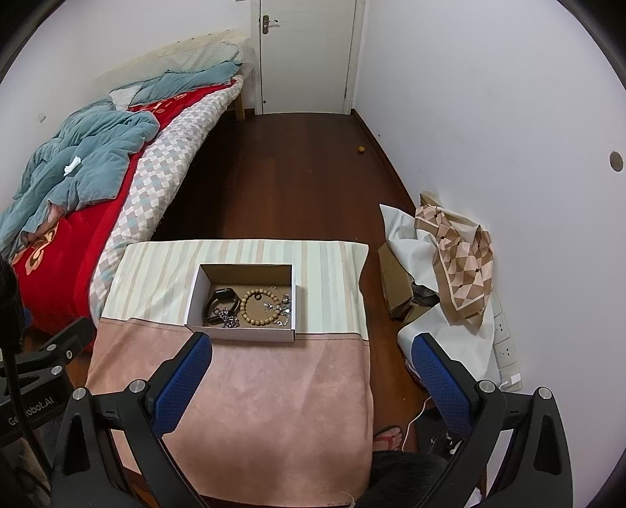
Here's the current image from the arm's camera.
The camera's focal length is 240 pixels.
1. What's the distance from my viewpoint to the spot at pixel (339, 181)? Use inches.
The depth of the spot at pixel (339, 181) is 54.3 inches.
2. What's the distance from my viewpoint to the spot at pixel (345, 270)? Use inches.
The depth of the spot at pixel (345, 270) is 19.7 inches.
3. What's the distance from my viewpoint to the spot at pixel (367, 394)? Use inches.
The depth of the spot at pixel (367, 394) is 14.7 inches.
